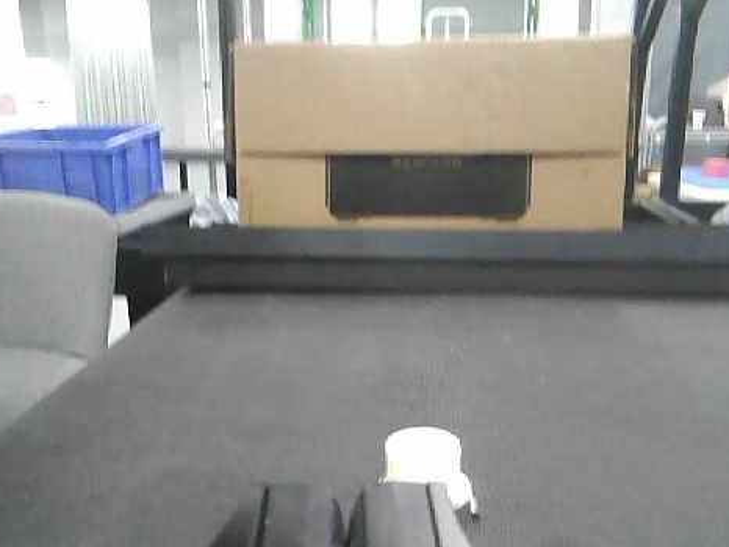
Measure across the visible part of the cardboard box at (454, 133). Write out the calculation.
Physical span ≈ 43.8 cm
Opposite edges: (237, 133), (626, 133)
Span in the image = 626 - 237 = 389 px
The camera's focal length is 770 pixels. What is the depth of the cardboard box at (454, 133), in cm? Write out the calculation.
Distance = focal length × physical span / span in the image = 770 × 43.8 / 389 = 86.7 cm
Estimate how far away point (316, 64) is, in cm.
86.0
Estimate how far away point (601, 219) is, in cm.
87.4
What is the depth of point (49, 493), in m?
0.473
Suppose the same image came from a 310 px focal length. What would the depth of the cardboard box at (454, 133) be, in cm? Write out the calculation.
Distance = focal length × physical span / span in the image = 310 × 43.8 / 389 = 34.9 cm
